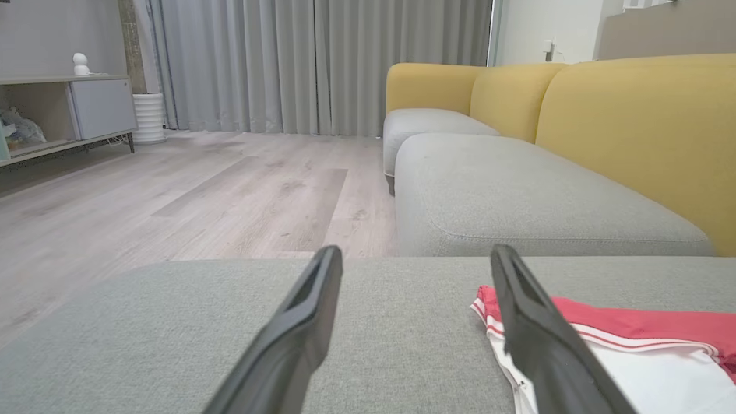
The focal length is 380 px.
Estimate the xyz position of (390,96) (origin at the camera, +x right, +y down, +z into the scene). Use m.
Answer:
(0.173, -0.820, 2.859)

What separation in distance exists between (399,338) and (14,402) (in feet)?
0.863

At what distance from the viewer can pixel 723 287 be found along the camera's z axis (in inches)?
14.00

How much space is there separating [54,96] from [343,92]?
2085mm

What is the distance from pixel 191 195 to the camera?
187.8 cm

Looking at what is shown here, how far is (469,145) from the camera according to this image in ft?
4.049

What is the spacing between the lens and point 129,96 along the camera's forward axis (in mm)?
2655

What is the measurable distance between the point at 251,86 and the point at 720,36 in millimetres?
3389

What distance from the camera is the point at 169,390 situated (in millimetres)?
259

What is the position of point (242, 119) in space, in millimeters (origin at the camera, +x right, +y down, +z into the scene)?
(-1148, -808, 3719)

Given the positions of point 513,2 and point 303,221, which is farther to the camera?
point 513,2

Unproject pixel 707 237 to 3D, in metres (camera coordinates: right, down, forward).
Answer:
(0.639, 0.056, 0.634)

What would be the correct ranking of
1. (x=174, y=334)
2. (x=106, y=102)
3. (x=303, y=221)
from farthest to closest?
(x=106, y=102)
(x=303, y=221)
(x=174, y=334)

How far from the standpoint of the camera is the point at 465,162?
974 millimetres

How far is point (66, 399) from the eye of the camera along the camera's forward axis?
0.258 meters

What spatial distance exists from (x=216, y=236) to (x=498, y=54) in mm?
2758

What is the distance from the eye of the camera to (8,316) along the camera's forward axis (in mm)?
972

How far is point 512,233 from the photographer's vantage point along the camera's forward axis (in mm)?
615

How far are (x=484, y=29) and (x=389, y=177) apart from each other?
91.03 inches

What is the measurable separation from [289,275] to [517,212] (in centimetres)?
43.7

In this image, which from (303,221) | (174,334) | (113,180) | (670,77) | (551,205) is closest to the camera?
(174,334)

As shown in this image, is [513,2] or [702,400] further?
[513,2]

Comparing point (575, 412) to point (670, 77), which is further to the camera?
point (670, 77)
